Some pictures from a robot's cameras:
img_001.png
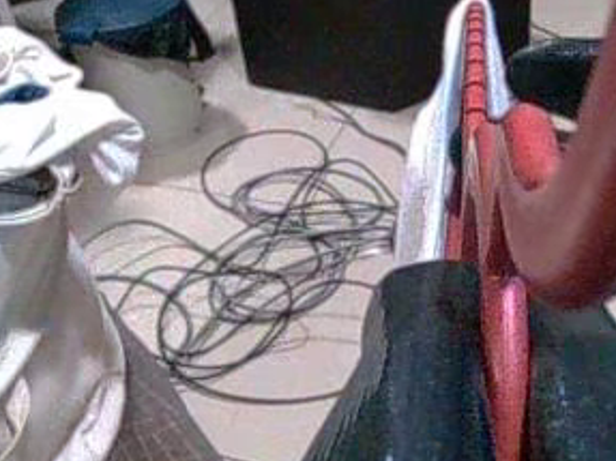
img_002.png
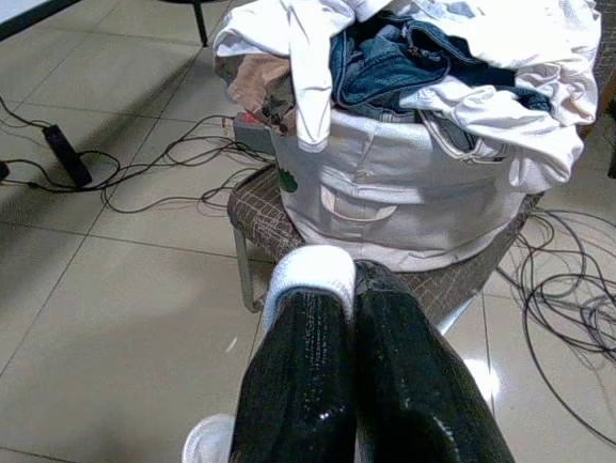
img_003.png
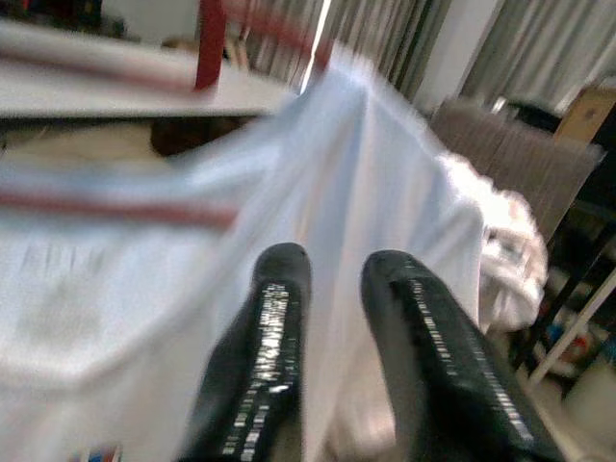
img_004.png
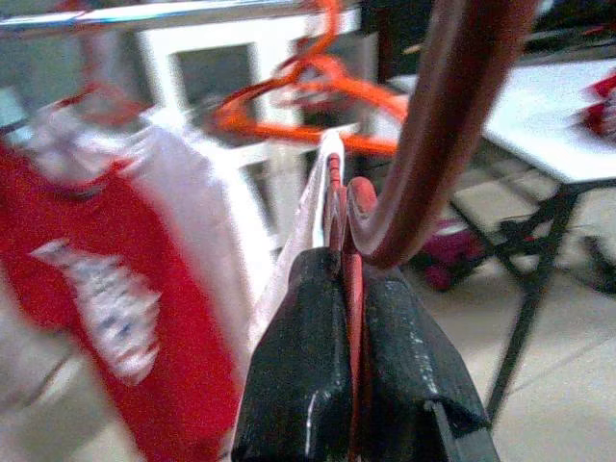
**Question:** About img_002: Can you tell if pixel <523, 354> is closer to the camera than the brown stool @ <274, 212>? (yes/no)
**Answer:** no

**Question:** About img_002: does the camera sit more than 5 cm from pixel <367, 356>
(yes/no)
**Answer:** yes

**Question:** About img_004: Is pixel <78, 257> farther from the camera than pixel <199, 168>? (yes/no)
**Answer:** yes

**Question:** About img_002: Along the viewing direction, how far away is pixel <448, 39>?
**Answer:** Maybe 42 cm.

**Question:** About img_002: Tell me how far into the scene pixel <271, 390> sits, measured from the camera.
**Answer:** I'd estimate 6 cm.

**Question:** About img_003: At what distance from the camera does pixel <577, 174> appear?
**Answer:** Roughly 78 cm.

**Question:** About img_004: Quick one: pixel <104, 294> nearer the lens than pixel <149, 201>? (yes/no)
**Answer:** no

